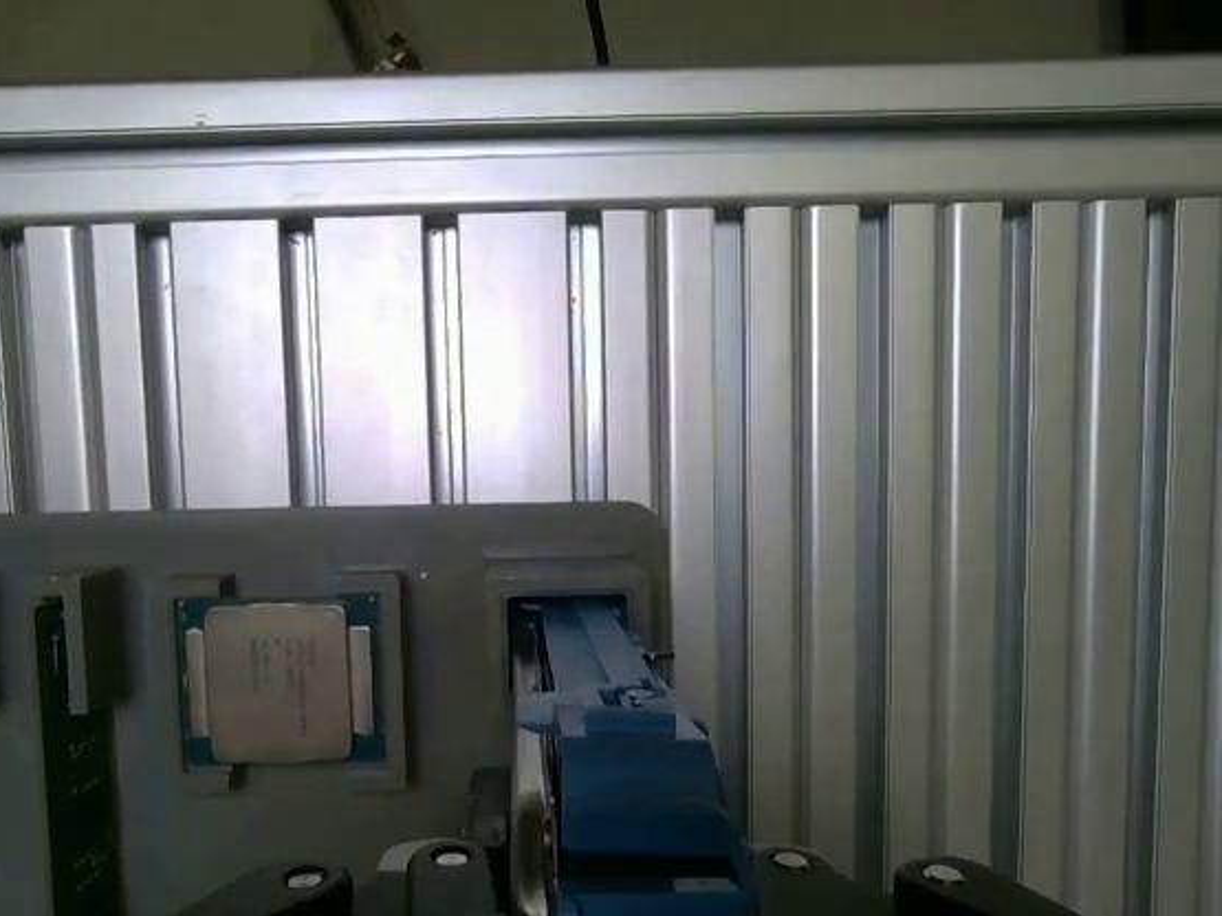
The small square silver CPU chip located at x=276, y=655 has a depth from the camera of 0.224 metres.
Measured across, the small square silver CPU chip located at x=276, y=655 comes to 0.037 metres.
